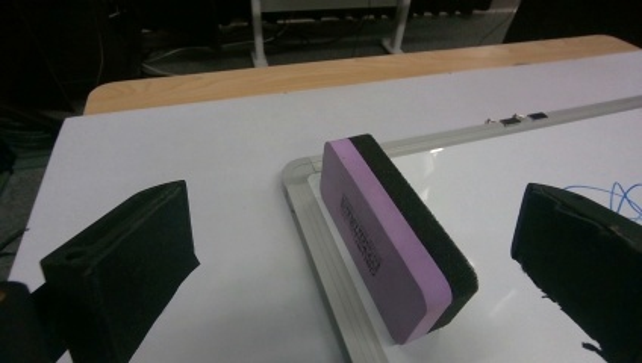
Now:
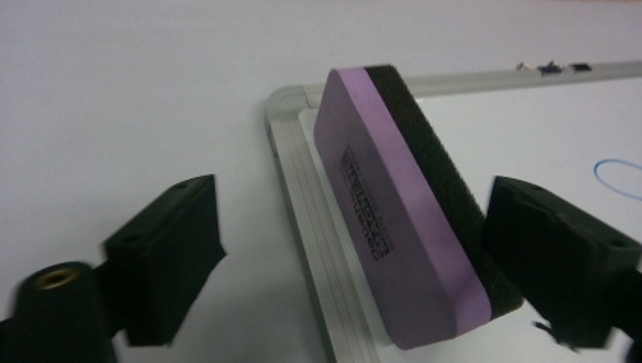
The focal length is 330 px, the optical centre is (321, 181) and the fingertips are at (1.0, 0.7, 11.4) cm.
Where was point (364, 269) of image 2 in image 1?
[366, 286]
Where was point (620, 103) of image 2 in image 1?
[577, 140]
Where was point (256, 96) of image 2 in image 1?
[273, 168]
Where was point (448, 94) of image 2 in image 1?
[427, 150]
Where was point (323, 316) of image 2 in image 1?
[338, 327]
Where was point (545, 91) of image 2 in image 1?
[509, 138]
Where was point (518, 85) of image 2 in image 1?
[485, 136]
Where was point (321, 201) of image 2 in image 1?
[330, 241]
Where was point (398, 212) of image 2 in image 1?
[380, 233]
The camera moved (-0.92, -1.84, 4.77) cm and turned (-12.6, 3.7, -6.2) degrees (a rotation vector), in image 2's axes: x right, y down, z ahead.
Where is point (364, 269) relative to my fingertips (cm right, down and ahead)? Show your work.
Match in image 1: (366, 286)
Lens distortion: small
Corrected for the turn = (366, 286) rotated by (12.6, -3.7, 6.2) degrees = (336, 213)
Parallax in y = 213 - 269 = -56 px
Pixels from centre = 213 - 181 = 32 px
Depth = (focal length × move down - pixels from centre × move ahead) / parallax = (330 × (-1.84) - 32 × 4.77) / (-56) = (-607.2 - 152.64) / (-56) = -759.84 / (-56) = 13.6 cm
Right of the camera = (x - centre x) × depth / focal length = (364 - 321) × 13.6 / 330 = 1.8 cm
Down from the camera = (y - centre y) × depth / focal length = (269 - 181) × 13.6 / 330 = 3.6 cm
From the fingertips = (right, down, depth) - fingertips = (1.8, 3.6, 13.6) - (1.0, 0.7, 11.4) = (0.8, 2.9, 2.2) cm
Between the fingers? no
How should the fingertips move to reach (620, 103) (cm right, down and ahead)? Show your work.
Match in image 1: (577, 140)
Lens distortion: small
Corrected for the turn = (577, 140) rotated by (12.6, -3.7, 6.2) degrees = (561, 94)
Parallax in x = 561 - 620 = -59 px
Pixels from centre = 561 - 321 = 240 px
Depth = (focal length × move right - pixels from centre × move ahead) / parallax = (330 × (-0.92) - 240 × 4.77) / (-59) = (-303.6 - 1144.8) / (-59) = -1448.4 / (-59) = 24.5 cm
Right of the camera ≈ 22.4 cm
Down from the camera ≈ -5.9 cm
From the fingertips = (right, down, depth) - fingertips = (22.4, -5.9, 24.5) - (1.0, 0.7, 11.4) = (21.4, -6.6, 13.1) cm
Between the fingers? no
